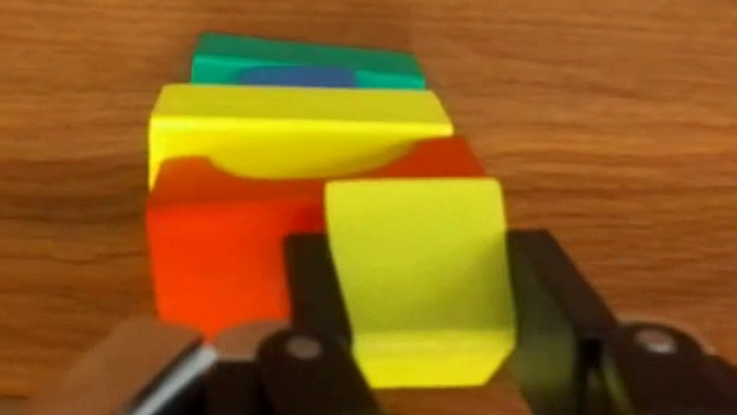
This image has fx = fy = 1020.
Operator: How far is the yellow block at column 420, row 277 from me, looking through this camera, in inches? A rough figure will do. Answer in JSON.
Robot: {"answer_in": 7}
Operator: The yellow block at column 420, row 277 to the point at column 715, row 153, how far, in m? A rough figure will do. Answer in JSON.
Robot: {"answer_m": 0.18}
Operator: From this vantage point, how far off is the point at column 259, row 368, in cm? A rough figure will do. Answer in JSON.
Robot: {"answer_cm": 12}
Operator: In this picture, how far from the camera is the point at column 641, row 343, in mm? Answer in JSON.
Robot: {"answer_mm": 133}
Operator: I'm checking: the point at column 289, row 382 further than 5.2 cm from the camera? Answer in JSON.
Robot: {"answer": true}
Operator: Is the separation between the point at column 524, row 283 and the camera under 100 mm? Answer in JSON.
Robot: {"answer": false}
